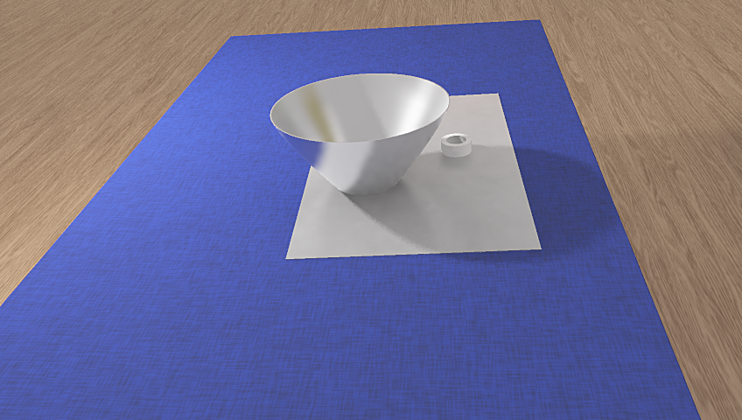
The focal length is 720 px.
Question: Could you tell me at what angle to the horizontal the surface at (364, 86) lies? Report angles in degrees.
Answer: Roughly 62°.

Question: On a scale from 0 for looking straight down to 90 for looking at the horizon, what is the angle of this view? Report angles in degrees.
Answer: Roughly 60°.

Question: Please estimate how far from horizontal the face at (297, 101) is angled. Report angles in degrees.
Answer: Roughly 63°.

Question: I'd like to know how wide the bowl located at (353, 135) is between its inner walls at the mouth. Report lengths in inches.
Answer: Roughly 10 inches.

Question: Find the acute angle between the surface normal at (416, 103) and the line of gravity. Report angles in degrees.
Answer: Roughly 58°.

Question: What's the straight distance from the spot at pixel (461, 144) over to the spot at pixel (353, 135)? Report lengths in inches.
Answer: Roughly 7 inches.

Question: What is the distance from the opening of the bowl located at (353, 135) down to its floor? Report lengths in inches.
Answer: Roughly 5 inches.

